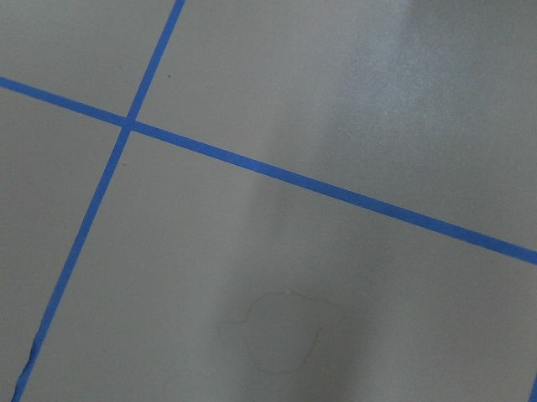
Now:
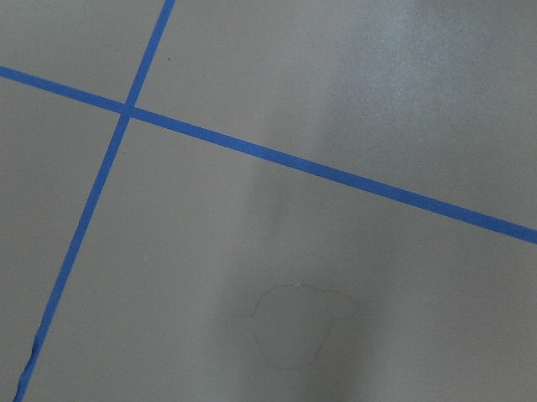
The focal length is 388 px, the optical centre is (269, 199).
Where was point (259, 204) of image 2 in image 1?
[252, 215]
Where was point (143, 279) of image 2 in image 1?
[140, 285]
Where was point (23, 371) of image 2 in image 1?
[21, 374]
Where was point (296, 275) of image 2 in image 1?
[286, 283]
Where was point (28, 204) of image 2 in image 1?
[30, 212]
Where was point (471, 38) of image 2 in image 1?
[454, 63]
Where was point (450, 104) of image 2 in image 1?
[434, 124]
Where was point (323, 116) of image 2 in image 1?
[314, 133]
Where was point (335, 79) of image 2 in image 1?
[325, 98]
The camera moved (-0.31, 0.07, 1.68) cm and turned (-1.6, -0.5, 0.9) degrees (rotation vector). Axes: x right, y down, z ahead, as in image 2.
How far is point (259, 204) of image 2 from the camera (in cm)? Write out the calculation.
Same point in image 1: (252, 215)
Lens distortion: small
Without the rotation = (252, 215) rotated by (1.6, 0.5, -0.9) degrees = (256, 204)
Disparity in x = 256 - 259 = -3 px, too small to triangulate
Estimated depth ≈ 32.5 cm
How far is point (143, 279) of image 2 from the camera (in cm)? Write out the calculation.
Same point in image 1: (140, 285)
Lens distortion: small
Without the rotation = (140, 285) rotated by (1.6, 0.5, -0.9) degrees = (146, 275)
Disparity in y = 275 - 279 = -4 px, too small to triangulate
Estimated depth ≈ 33.4 cm
